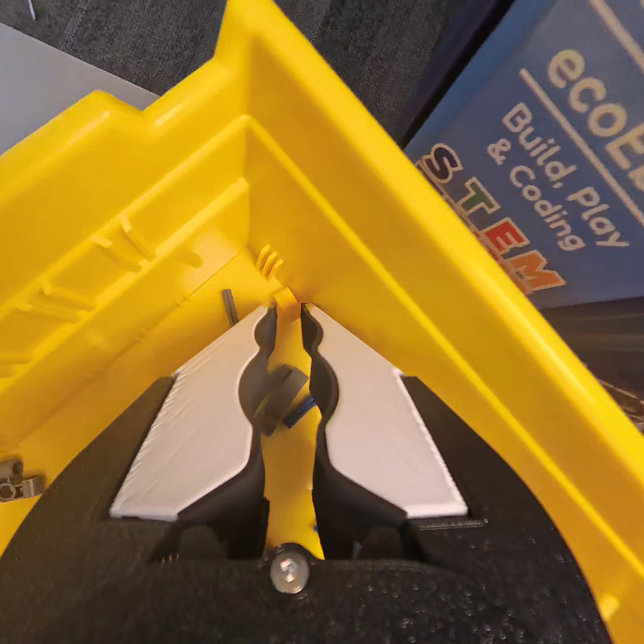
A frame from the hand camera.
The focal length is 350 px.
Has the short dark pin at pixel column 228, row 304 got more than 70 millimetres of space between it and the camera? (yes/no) yes
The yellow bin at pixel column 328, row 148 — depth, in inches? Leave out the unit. 3
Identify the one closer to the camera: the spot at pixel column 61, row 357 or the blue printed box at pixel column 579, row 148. blue printed box at pixel column 579, row 148
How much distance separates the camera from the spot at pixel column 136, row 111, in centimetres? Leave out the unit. 7
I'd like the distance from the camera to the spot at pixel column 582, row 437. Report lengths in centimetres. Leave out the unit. 8
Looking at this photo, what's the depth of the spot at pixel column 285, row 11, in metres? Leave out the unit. 0.94
